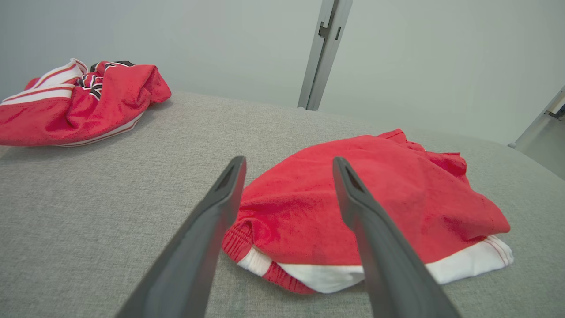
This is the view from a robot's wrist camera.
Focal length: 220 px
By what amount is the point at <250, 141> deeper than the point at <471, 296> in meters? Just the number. 0.111
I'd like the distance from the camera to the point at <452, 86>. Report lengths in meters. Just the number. 0.724
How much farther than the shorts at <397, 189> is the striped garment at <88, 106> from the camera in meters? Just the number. 0.055
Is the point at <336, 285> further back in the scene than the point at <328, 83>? No.
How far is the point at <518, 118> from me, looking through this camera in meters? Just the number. 0.827
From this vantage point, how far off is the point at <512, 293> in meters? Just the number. 0.187
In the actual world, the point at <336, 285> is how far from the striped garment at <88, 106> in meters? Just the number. 0.312
